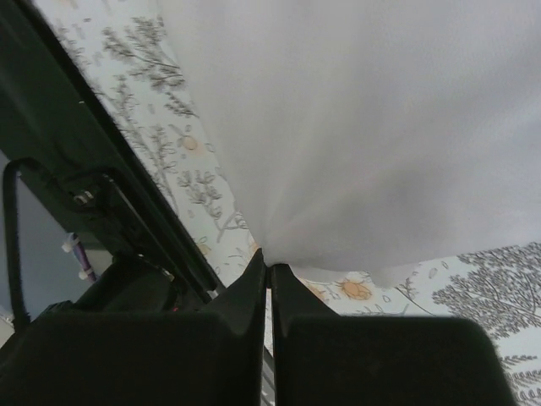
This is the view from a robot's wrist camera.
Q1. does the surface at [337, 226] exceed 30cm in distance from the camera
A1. No.

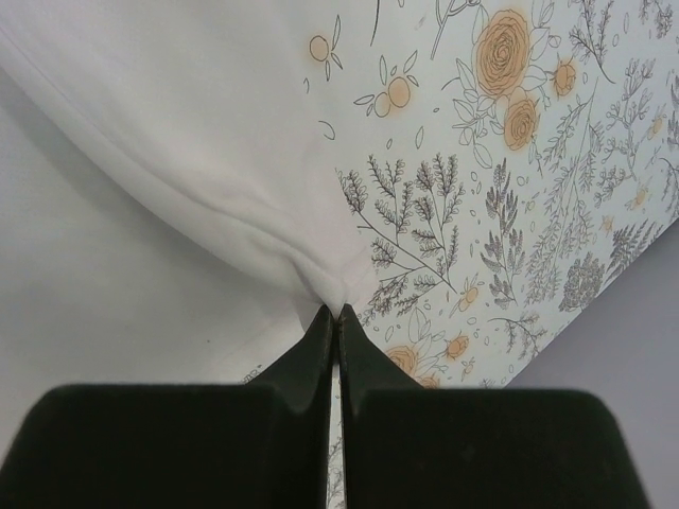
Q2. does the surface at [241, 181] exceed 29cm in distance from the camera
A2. No.

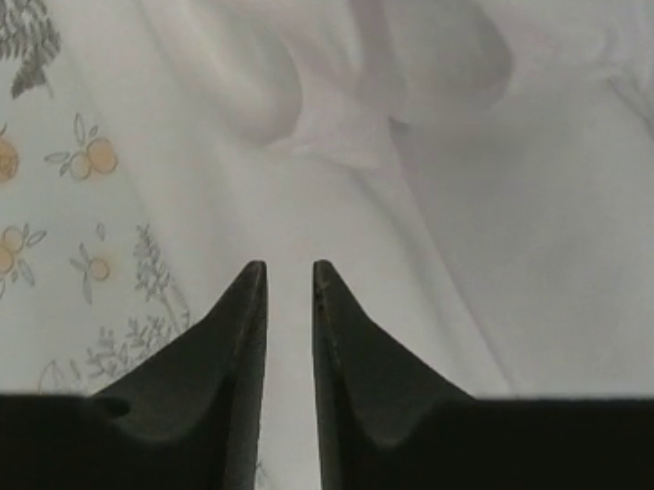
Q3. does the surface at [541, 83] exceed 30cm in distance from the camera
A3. No.

